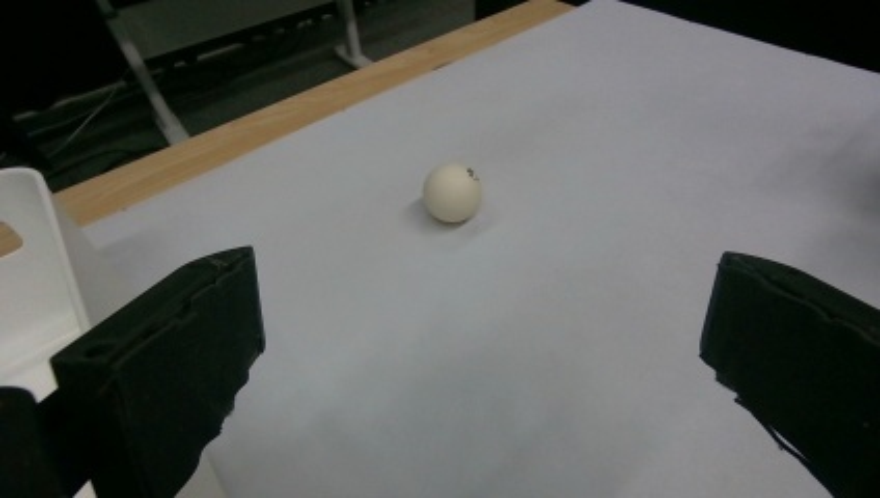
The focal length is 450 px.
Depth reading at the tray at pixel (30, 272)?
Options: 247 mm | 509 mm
247 mm
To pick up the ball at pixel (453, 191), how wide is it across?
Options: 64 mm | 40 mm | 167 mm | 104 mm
40 mm
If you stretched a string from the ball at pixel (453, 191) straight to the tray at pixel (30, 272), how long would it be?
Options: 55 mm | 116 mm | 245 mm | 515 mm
245 mm
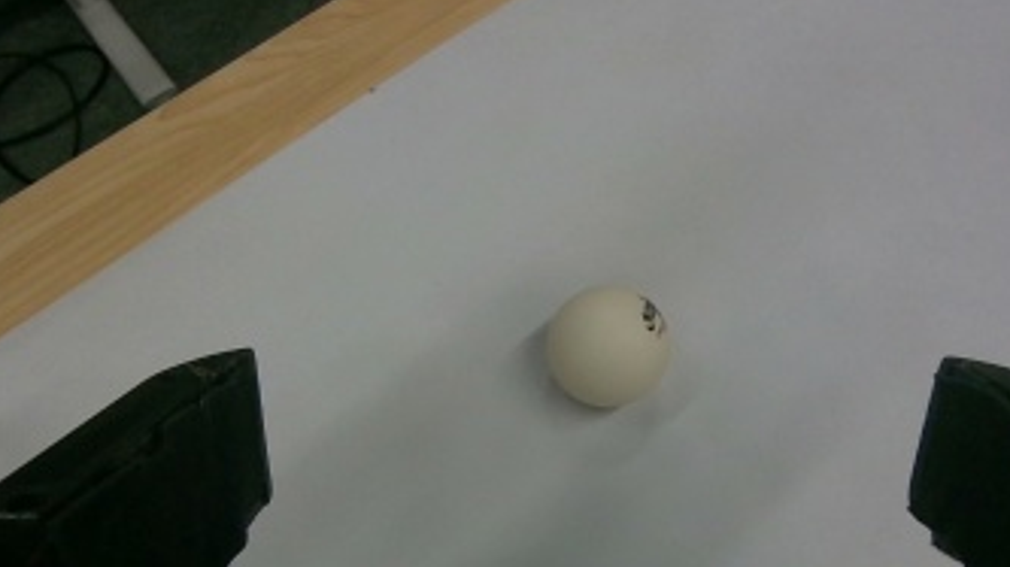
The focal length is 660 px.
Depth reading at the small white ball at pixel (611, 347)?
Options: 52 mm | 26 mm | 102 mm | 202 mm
202 mm
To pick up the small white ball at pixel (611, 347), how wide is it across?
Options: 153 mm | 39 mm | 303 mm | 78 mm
39 mm
